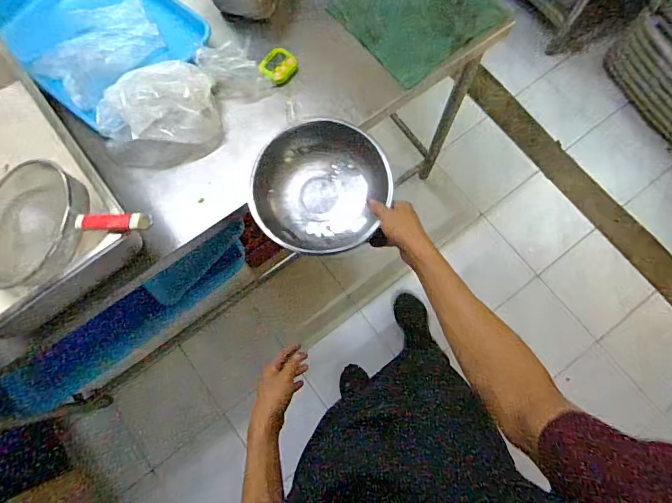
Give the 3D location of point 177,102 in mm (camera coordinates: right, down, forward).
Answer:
(-292, -275, 781)

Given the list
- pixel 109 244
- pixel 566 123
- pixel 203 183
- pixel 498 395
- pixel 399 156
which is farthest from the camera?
pixel 566 123

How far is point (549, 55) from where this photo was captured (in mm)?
1936

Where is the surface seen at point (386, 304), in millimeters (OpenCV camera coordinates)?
(184, 194, 1562)

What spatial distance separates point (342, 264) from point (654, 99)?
1483 millimetres

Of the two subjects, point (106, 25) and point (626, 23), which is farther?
point (626, 23)

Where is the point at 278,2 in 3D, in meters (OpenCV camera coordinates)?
(-0.120, -0.526, 0.894)

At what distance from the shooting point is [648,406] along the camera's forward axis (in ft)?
5.12

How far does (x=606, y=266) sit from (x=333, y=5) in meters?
1.43

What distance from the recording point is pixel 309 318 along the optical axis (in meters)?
1.59

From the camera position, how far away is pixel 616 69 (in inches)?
71.23

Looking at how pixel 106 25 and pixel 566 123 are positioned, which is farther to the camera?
pixel 566 123

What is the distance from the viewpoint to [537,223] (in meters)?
1.69

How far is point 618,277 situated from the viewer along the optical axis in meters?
1.66

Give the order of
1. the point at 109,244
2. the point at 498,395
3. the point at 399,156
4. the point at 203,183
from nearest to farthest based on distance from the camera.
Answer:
the point at 498,395, the point at 109,244, the point at 203,183, the point at 399,156

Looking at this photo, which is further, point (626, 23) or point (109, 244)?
point (626, 23)

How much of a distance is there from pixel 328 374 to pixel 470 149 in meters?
1.05

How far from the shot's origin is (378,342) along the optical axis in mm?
1564

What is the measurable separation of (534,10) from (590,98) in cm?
47.2

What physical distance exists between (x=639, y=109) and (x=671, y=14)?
0.40 meters

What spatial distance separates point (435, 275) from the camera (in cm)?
57.7

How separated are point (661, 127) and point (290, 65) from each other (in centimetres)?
175.3

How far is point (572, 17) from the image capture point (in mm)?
1753
